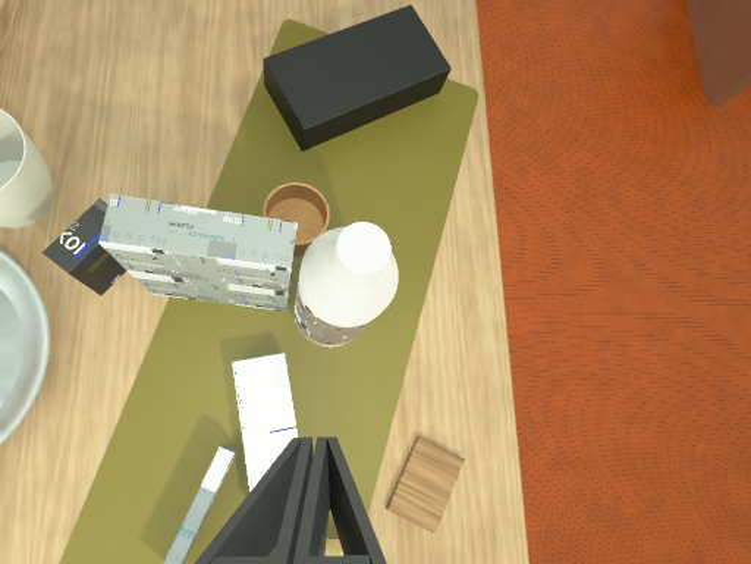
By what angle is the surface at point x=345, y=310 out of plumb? 28 degrees.
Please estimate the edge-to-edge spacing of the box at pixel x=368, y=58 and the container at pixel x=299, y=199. 1.9in.
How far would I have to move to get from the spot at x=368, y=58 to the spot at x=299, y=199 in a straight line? 5.7in.
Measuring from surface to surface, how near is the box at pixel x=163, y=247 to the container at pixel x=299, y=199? 0.7in.
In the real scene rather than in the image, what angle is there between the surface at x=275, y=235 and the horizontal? 0 degrees.
